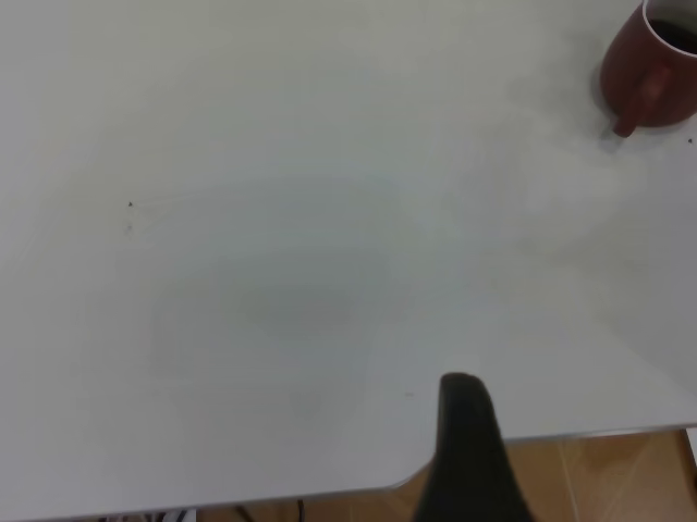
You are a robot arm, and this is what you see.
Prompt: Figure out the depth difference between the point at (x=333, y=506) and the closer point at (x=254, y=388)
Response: 0.805 m

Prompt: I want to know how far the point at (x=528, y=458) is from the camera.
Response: 1.372 m

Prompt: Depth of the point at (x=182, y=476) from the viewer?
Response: 0.454 m

